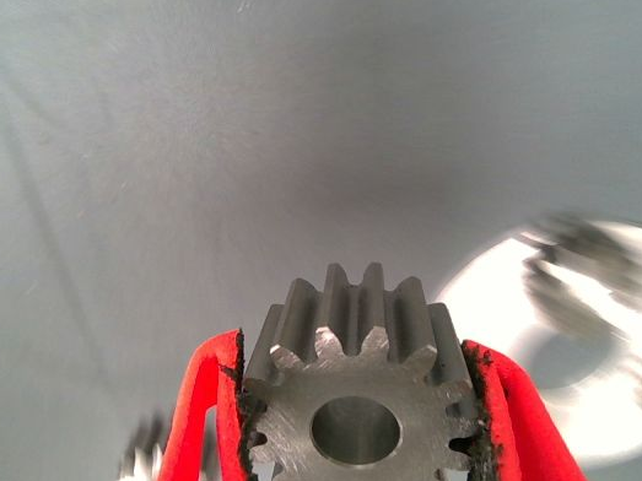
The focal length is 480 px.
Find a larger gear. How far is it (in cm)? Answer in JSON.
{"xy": [359, 377], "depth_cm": 7.6}
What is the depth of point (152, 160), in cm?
19.5
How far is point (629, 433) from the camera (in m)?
0.247
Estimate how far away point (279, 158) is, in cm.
19.3
